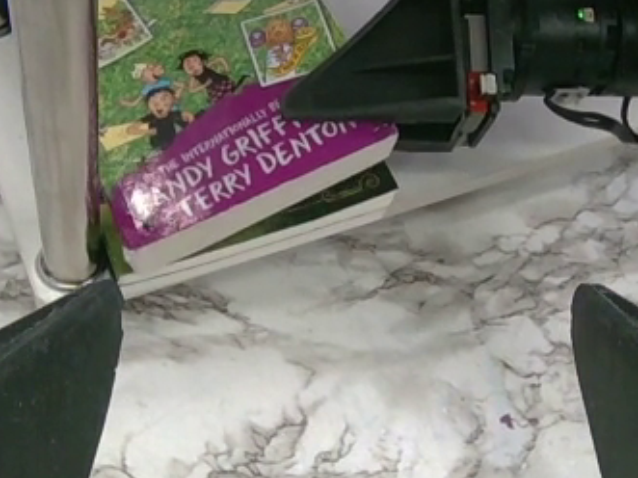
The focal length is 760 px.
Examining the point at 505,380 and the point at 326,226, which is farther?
the point at 505,380

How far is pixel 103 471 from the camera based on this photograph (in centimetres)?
38.2

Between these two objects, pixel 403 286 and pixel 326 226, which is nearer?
pixel 326 226

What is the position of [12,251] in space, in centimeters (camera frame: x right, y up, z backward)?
(-16.7, -0.6, -42.7)

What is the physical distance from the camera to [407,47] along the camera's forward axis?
34.2 centimetres

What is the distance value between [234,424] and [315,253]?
11.6 cm

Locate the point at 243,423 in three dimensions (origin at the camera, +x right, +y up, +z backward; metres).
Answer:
(-0.039, -0.097, -0.409)

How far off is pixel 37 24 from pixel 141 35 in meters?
0.145

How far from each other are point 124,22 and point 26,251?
0.117 meters

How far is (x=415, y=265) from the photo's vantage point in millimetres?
482

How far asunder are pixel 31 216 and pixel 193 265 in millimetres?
79

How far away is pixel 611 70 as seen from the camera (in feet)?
1.147

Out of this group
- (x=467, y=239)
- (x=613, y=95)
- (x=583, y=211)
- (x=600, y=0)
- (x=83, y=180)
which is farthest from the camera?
(x=583, y=211)

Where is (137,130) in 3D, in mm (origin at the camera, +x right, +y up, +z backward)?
(-81, 49, -346)

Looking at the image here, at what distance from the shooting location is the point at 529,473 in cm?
42.8

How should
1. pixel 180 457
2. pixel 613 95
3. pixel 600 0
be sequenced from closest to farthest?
pixel 600 0
pixel 613 95
pixel 180 457

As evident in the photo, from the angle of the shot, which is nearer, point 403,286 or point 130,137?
point 130,137

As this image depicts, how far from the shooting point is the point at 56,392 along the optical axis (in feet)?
0.404

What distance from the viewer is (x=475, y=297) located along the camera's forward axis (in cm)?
48.0

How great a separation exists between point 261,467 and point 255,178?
15.6 cm

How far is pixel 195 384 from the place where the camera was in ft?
1.355

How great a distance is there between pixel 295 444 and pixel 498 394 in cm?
12.7

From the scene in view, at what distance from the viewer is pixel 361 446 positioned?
16.37 inches
